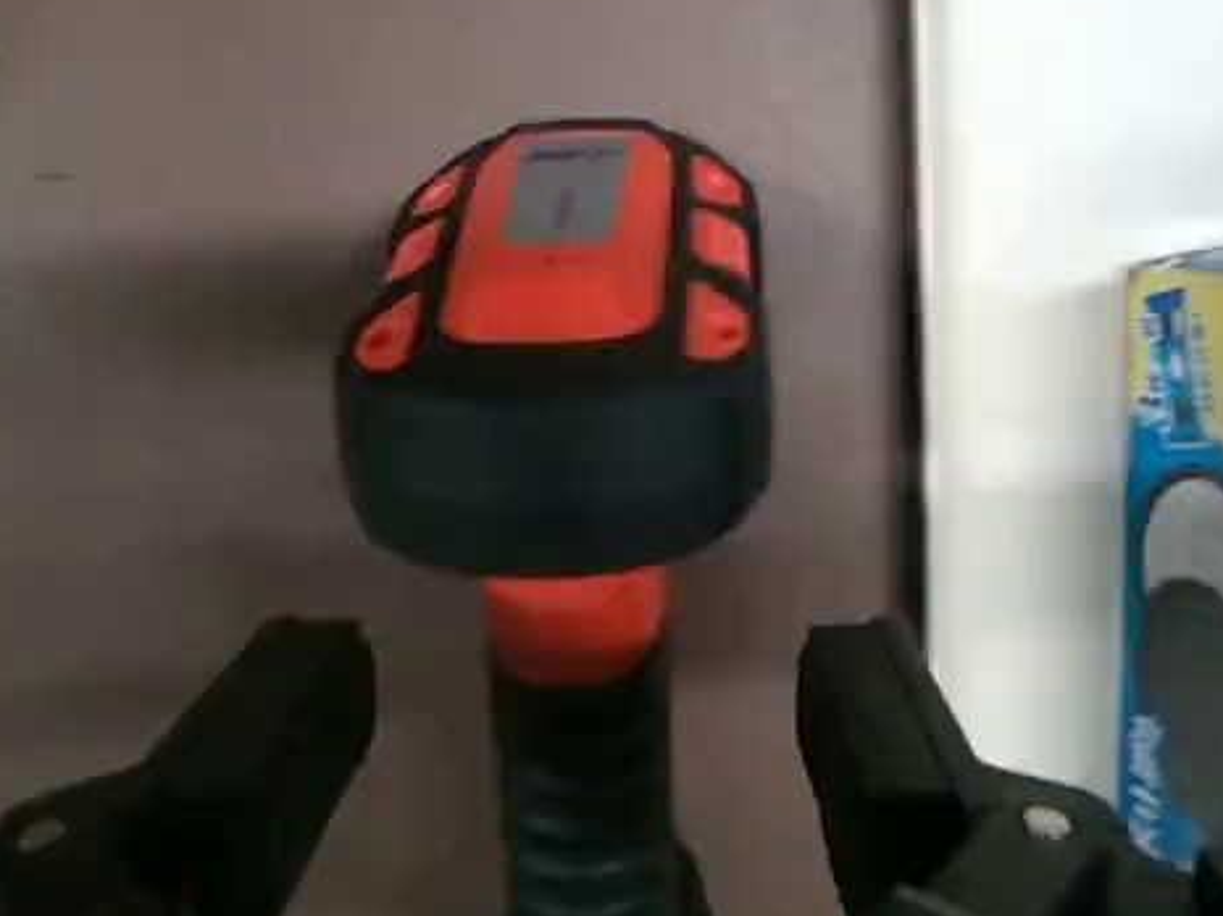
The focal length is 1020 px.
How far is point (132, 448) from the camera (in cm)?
23.5
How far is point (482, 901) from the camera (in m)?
0.25
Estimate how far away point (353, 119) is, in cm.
22.5
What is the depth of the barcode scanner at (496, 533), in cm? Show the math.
Real size ≈ 5.1 cm
Edge pixels: (369, 533), (724, 533)
Size in pixels = 724 - 369 = 355 px
Distance from the camera = focal length * real size / size in pixels = 1020 * 5.1 / 355 = 14.7 cm
